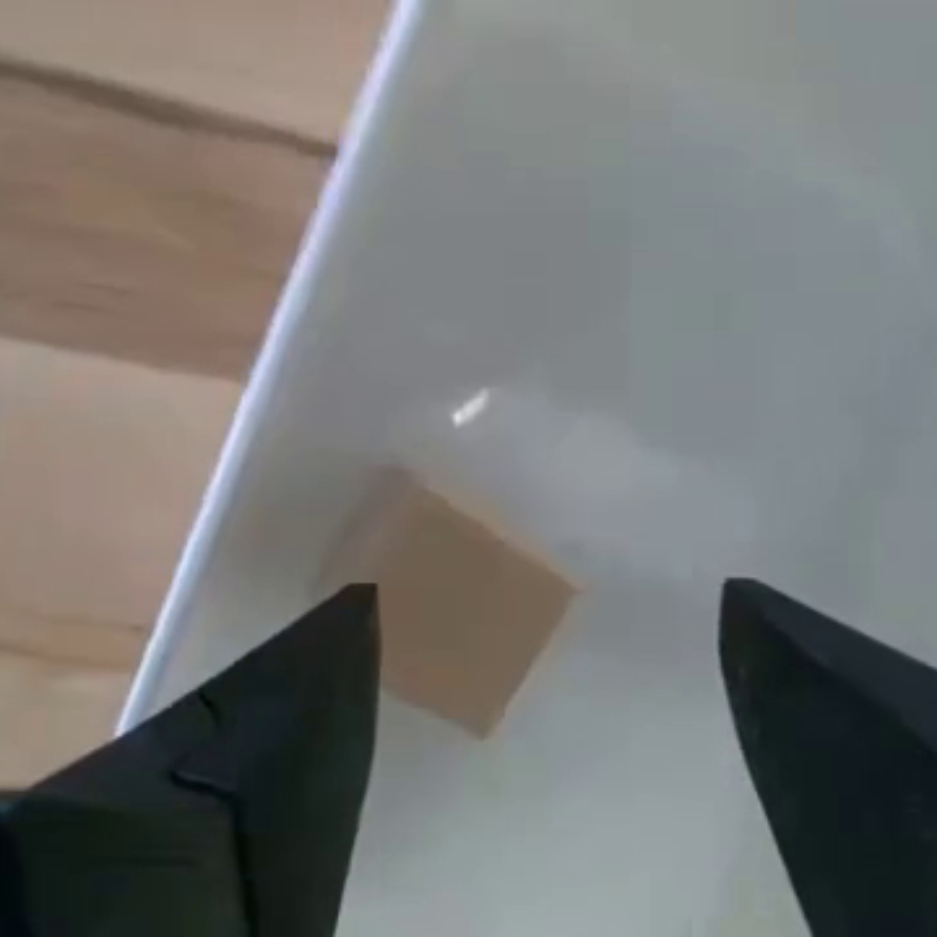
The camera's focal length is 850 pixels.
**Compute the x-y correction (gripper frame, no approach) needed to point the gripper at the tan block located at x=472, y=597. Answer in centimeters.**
1.2 cm to the left / 2.3 cm down.

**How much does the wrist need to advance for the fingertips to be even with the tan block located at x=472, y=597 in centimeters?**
4.6 cm.

